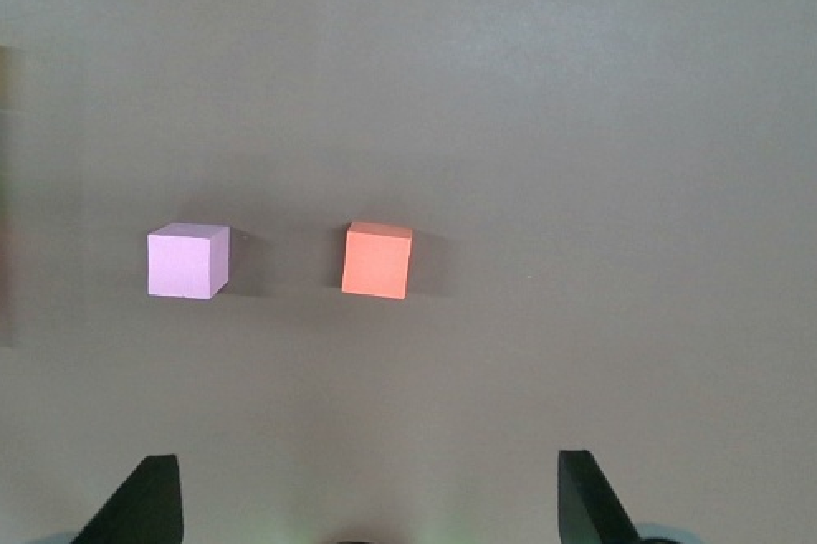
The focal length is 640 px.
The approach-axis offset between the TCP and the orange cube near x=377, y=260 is 0.446 metres.
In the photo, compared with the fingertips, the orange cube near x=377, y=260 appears higher.
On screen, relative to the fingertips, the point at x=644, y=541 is lower.
